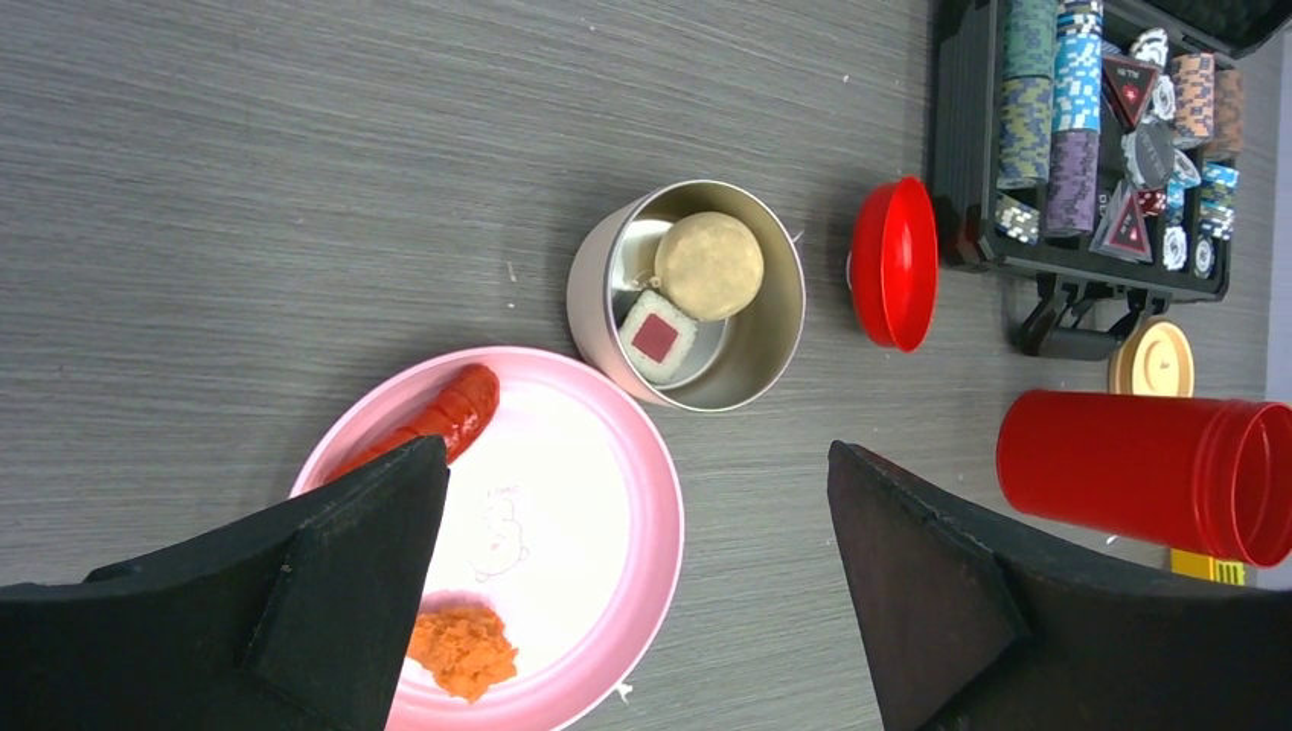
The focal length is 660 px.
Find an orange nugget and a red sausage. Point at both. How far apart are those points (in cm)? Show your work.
Orange nugget: at (459, 646), depth ~ 30.2 cm
Red sausage: at (454, 418), depth ~ 30.6 cm
Difference across the image ~ 10.5 cm
Depth difference = 30.6 - 30.2 = 0.4 cm
Total distance = sqrt(difference across the image**2 + depth difference**2) = sqrt(10.5**2 + 0.4**2) = 10.5 cm
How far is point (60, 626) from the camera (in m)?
0.051
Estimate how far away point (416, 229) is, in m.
0.323
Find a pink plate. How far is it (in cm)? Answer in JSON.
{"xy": [558, 544], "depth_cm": 35.4}
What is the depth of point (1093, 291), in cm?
50.7
